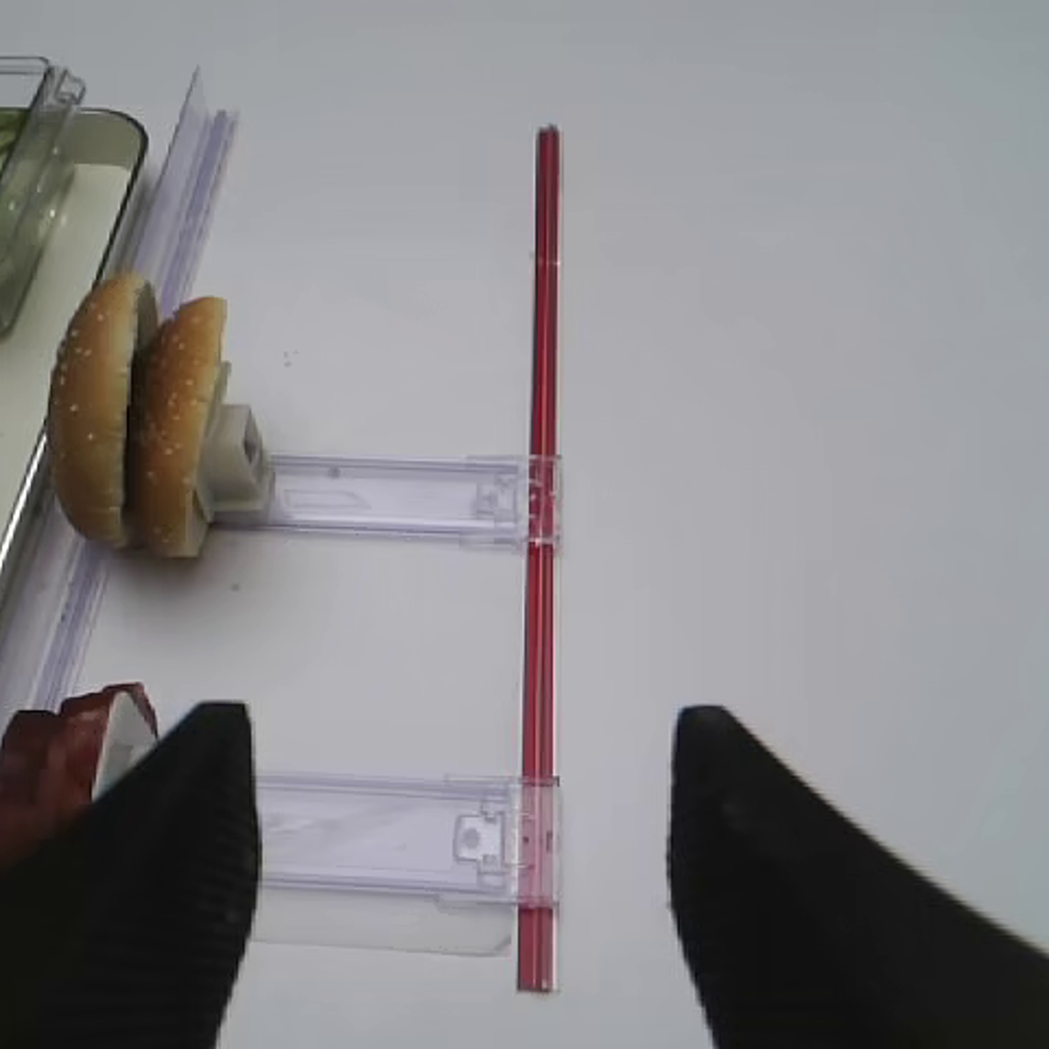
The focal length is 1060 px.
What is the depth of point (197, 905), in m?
0.097
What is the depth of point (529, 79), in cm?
55.8
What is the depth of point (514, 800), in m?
0.339
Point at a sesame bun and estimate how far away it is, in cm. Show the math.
Position in the image: (116, 317)
Endpoints: (81, 532), (113, 279)
Apparent size = sqrt((113 - 81)^2 + (532 - 279)^2) = 255 px
Physical size ≈ 8.2 cm
Distance = focal length * physical size / apparent size = 1060 * 8.2 / 255 = 34.1 cm
